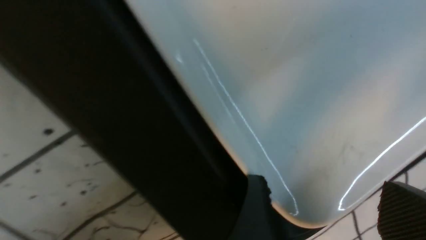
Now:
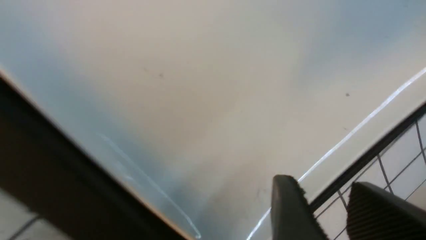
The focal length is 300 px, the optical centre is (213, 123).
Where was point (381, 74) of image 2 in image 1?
out of view
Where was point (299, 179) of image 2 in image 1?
[380, 135]
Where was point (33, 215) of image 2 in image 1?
[72, 131]
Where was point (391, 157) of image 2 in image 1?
out of view
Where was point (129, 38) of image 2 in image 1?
out of view
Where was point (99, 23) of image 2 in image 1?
out of view
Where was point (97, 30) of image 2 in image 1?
out of view
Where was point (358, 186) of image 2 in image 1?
on the gripper
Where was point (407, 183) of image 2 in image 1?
out of view
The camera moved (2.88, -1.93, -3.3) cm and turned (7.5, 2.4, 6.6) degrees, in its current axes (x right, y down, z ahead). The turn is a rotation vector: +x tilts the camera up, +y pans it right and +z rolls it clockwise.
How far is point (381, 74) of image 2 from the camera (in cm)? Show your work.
In image 1: out of view, so can't triangulate
Depth: about 20.0 cm
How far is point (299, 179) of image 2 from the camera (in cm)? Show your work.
In image 1: (380, 135)
Lens distortion: small
Corrected for the turn = (380, 135) rotated by (-7.5, -2.4, -6.6) degrees = (368, 156)
Shift in x = 368 - 299 = 69 px
Pixels from centre = 368 - 213 = 155 px
Depth = (focal length * move right - pixels from centre * move ahead) / shift = (300 * 2.88 - 155 * (-3.3)) / 69 = (864 - (-511.5)) / 69 = 1375.5 / 69 = 19.9 cm
